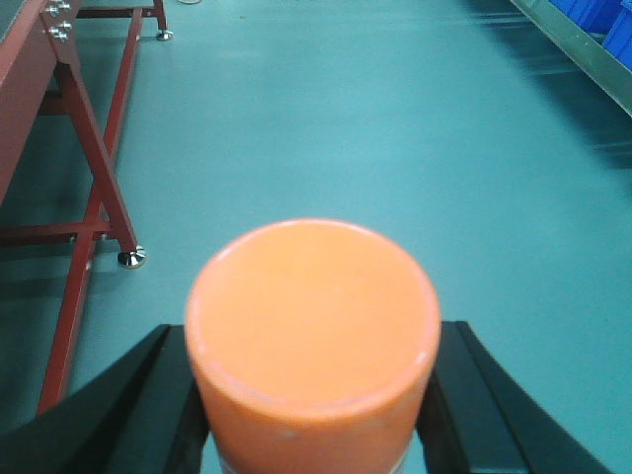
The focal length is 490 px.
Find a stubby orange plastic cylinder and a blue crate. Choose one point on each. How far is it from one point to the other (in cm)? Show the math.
Stubby orange plastic cylinder: at (314, 325), depth ≈ 10.0 cm
Blue crate: at (617, 43), depth ≈ 154.3 cm
Difference across the image ≈ 113.3 cm
Depth difference = 154.3 - 10.0 = 144.3 cm
Straight-line distance = √(difference across the image² + depth difference²) = √(113.3² + 144.3²) = 183.5 cm
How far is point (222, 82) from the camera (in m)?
2.19
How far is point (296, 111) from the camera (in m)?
2.03
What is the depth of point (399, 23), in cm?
254.2
